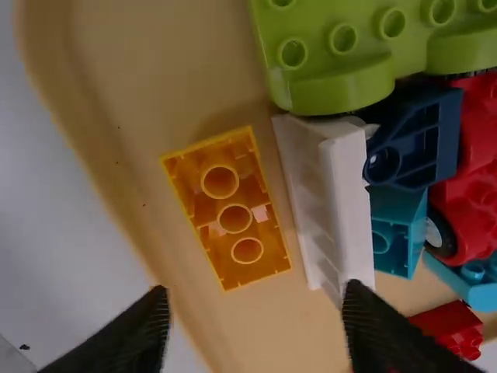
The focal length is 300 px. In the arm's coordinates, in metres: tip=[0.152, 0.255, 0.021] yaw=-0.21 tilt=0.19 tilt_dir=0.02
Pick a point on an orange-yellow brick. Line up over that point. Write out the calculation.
Orange-yellow brick: at (234, 220)
Going straight down, the gripper lands at: (241, 243)
Gap right in the picture ≈ -0.002 m
Gap up in the picture ≈ 0.010 m
Picture right, in the arm's axes = (cos(yaw), sin(yaw)) = (cos(-0.21), sin(-0.21)) = (0.978, -0.208)
Picture up, in the arm's axes = (-sin(yaw), cos(yaw)) = (0.208, 0.978)
Move = gap right · picture right + gap up · picture up = -0.002 · (0.978, -0.208) + 0.010 · (0.208, 0.978) = (0.000, 0.010) m
Target = tip + move = (0.152, 0.255) + (0.000, 0.010) = (0.152, 0.265) m
Distance to move = √(0.000² + 0.010²) = 0.010 m
Already lined up (within 0.02 m)? 0.010 < 0.02, so yes
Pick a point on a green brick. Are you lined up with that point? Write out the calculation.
Green brick: at (334, 54)
Going straight down, the gripper lands at: (241, 243)
Gap right in the picture ≈ 0.030 m
Gap up in the picture ≈ 0.070 m
Picture right, in the arm's axes = (cos(yaw), sin(yaw)) = (cos(-0.21), sin(-0.21)) = (0.978, -0.208)
Picture up, in the arm's axes = (-sin(yaw), cos(yaw)) = (0.208, 0.978)
Move = gap right · picture right + gap up · picture up = 0.030 · (0.978, -0.208) + 0.070 · (0.208, 0.978) = (0.044, 0.062) m
Target = tip + move = (0.152, 0.255) + (0.044, 0.062) = (0.196, 0.317) m
Distance to move = √(0.044² + 0.062²) = 0.076 m
Lined up (within 0.02 m)? 0.076 ≥ 0.02, so no
